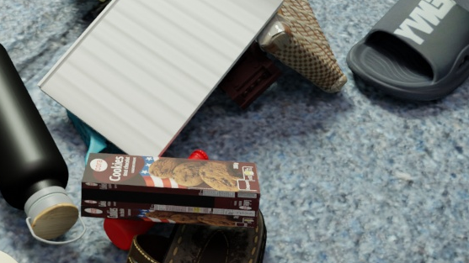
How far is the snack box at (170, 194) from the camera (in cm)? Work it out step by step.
Endpoints: (80, 184), (259, 196)
Actual span ≈ 14.7 cm
Span in the image = sqrt((259 - 80)^2 + (196 - 184)^2) = 179 px
Focal length ≈ 770 px
Depth = focal length * actual span / span in the image = 770 * 14.7 / 179 = 63.2 cm
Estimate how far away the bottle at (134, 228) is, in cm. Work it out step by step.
Endpoints: (111, 241), (203, 150)
Actual span ≈ 11.5 cm
Span in the image = sqrt((203 - 111)^2 + (241 - 150)^2) = 129 px
Depth = focal length * actual span / span in the image = 770 * 11.5 / 129 = 68.6 cm
